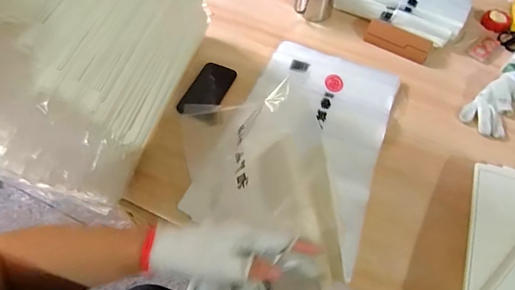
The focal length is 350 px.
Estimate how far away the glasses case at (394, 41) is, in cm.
85.4
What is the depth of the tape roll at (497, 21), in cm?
92.0
